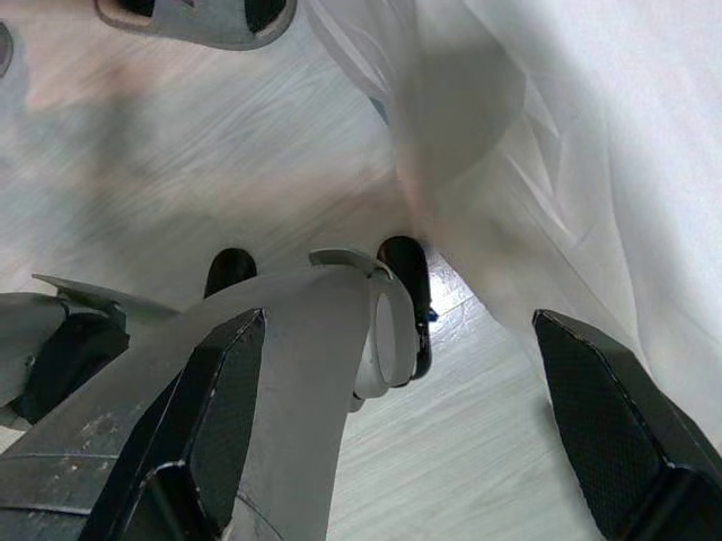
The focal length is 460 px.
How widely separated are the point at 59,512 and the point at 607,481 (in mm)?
123

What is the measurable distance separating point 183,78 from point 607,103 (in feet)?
2.00

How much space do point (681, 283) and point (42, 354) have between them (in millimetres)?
399

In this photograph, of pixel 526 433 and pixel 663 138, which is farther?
pixel 526 433

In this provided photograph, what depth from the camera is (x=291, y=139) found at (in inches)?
23.98

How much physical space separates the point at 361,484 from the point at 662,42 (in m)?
0.65

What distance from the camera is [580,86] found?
5.78 inches

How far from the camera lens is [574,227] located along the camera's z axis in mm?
183

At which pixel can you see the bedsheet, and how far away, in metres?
(542,135), 0.172 metres

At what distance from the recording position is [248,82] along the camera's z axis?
608mm

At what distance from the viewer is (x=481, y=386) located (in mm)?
615

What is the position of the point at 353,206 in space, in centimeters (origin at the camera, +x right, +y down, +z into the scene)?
(-1.1, -7.5, 61.0)

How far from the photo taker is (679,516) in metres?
0.07

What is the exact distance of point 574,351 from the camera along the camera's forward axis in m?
0.09

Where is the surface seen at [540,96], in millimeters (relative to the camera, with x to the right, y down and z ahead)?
(64, -60, 162)

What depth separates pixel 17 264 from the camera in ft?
2.21

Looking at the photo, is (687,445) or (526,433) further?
(526,433)

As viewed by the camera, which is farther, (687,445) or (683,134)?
(683,134)
